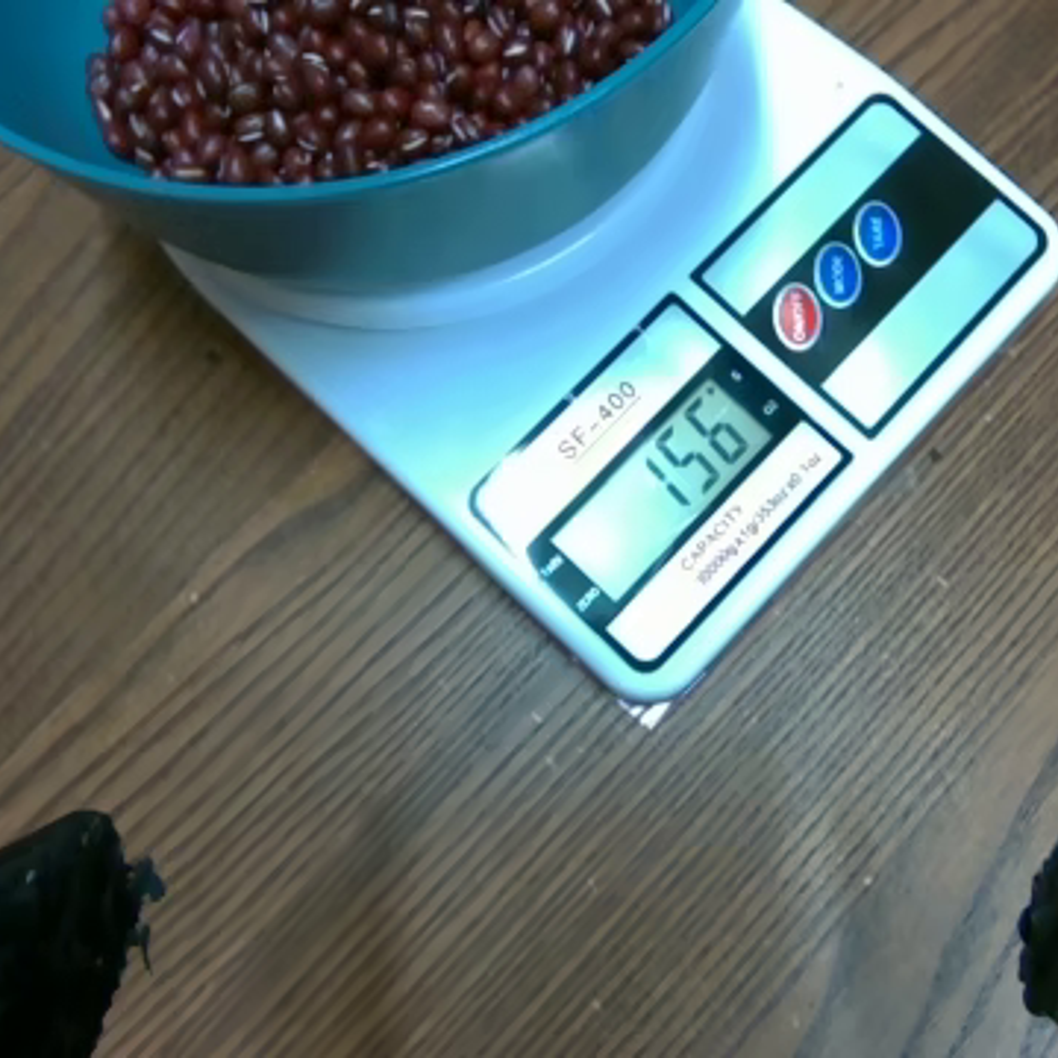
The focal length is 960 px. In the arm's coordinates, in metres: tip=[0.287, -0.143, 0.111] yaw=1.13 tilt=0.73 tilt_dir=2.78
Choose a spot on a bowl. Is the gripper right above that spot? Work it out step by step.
Bowl: at (409, 224)
Going straight down, the gripper lands at: (629, 829)
Gap right in the image ~ -0.033 m
Gap up in the image ~ 0.095 m
Image right, in the arm's axes = (cos(yaw), sin(yaw)) = (cos(1.13), sin(1.13)) = (0.427, 0.904)
Image up, in the arm's axes = (-sin(yaw), cos(yaw)) = (-0.904, 0.427)
Move = gap right * image right + gap up * image up = -0.033 * (0.427, 0.904) + 0.095 * (-0.904, 0.427) = (-0.100, 0.011) m
Target = tip + move = (0.287, -0.143) + (-0.100, 0.011) = (0.187, -0.132) m
Length of the move = sqrt((-0.100)**2 + 0.011**2) = 0.101 m
Lined up (within 0.02 m)? 0.101 >= 0.02, so no
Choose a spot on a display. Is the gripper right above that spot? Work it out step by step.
Display: at (703, 442)
Going straight down, the gripper lands at: (629, 829)
Gap right in the image ~ 0.017 m
Gap up in the image ~ 0.083 m
Image right, in the arm's axes = (cos(yaw), sin(yaw)) = (cos(1.13), sin(1.13)) = (0.427, 0.904)
Image up, in the arm's axes = (-sin(yaw), cos(yaw)) = (-0.904, 0.427)
Move = gap right * image right + gap up * image up = 0.017 * (0.427, 0.904) + 0.083 * (-0.904, 0.427) = (-0.068, 0.051) m
Target = tip + move = (0.287, -0.143) + (-0.068, 0.051) = (0.219, -0.092) m
Length of the move = sqrt((-0.068)**2 + 0.051**2) = 0.085 m
Lined up (within 0.02 m)? 0.085 >= 0.02, so no
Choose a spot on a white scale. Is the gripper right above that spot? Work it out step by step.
White scale: at (639, 401)
Going straight down, the gripper lands at: (629, 829)
Gap right in the image ~ 0.003 m
Gap up in the image ~ 0.092 m
Image right, in the arm's axes = (cos(yaw), sin(yaw)) = (cos(1.13), sin(1.13)) = (0.427, 0.904)
Image up, in the arm's axes = (-sin(yaw), cos(yaw)) = (-0.904, 0.427)
Move = gap right * image right + gap up * image up = 0.003 * (0.427, 0.904) + 0.092 * (-0.904, 0.427) = (-0.082, 0.042) m
Target = tip + move = (0.287, -0.143) + (-0.082, 0.042) = (0.205, -0.101) m
Length of the move = sqrt((-0.082)**2 + 0.042**2) = 0.092 m
Lined up (within 0.02 m)? 0.092 >= 0.02, so no
